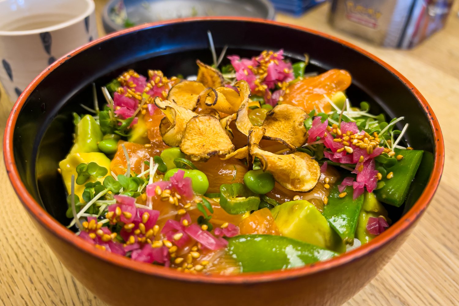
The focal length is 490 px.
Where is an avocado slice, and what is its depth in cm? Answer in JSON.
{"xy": [306, 225], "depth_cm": 20.2}
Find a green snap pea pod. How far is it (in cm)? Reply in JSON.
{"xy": [274, 252], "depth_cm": 18.9}
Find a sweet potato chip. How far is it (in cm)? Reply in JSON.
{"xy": [286, 164], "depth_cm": 20.8}
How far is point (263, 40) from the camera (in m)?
0.297
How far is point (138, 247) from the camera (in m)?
0.194
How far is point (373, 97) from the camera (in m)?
0.267
